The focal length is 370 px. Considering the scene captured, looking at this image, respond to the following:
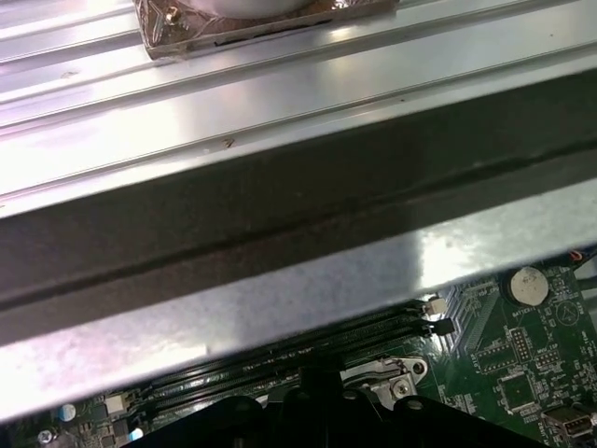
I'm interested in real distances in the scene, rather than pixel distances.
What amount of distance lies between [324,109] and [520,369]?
7.06 inches

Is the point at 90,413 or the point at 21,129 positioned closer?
the point at 90,413

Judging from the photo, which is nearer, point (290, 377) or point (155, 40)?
point (290, 377)

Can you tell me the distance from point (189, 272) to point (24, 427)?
199 millimetres

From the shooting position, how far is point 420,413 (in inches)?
3.57

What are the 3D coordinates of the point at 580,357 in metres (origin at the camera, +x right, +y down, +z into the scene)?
(0.146, 0.066, 0.189)

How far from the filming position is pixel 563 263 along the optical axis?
0.186 m

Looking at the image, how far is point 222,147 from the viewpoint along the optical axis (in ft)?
0.730

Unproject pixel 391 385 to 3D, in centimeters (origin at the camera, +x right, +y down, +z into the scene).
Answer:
(4.5, 7.5, 17.6)

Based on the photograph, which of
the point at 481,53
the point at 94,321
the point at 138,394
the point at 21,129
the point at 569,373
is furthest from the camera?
the point at 481,53

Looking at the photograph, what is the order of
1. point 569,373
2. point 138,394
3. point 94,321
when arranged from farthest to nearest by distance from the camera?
point 569,373 > point 138,394 > point 94,321

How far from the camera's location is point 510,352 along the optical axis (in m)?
0.187

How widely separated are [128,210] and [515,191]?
40mm

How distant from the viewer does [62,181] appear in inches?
8.34

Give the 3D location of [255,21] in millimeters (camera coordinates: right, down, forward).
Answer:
(-26, -126, 223)

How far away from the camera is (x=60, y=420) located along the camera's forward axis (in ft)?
0.564

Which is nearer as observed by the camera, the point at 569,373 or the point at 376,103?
the point at 569,373

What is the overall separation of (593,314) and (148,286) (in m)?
0.255

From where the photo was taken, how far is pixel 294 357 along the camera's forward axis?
0.180 m

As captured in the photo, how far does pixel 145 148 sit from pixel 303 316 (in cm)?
21.1

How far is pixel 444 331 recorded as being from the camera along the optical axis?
0.170 m

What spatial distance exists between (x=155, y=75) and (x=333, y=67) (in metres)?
0.110

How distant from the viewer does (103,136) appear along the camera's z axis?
0.715 ft
